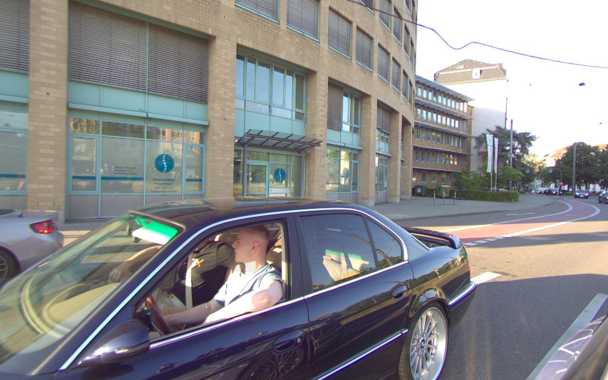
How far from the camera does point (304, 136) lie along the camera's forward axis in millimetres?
16951

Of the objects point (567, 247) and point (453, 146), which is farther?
point (453, 146)

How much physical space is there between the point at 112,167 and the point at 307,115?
9206 millimetres

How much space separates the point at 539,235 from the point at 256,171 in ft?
35.9

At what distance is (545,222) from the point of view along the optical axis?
15.4m

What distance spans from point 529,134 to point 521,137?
109 inches

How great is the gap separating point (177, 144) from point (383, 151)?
15.0 meters

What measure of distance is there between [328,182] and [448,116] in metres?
46.4

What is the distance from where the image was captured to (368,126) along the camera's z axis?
20.8 metres

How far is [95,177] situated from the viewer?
11.1 meters

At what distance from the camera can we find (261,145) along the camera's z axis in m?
14.7

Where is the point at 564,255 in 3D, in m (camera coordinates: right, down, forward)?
(5.96, 1.43, 7.56)

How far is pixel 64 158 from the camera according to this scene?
10024 millimetres

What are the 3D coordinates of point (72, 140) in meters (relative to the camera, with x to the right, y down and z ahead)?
(-7.52, -1.55, 10.72)

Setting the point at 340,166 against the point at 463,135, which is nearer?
the point at 340,166

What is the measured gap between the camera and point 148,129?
44.2 feet

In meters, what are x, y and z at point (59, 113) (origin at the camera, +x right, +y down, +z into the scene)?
(-7.35, -2.20, 9.89)

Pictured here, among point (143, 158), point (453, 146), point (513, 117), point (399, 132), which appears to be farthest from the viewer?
point (453, 146)

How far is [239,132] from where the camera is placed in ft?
46.9

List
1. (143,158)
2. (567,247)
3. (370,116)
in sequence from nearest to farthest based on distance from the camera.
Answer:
(567,247) < (143,158) < (370,116)

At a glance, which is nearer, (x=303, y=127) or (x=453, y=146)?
(x=303, y=127)

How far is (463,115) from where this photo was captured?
186 ft

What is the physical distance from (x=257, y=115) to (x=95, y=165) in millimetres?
6662
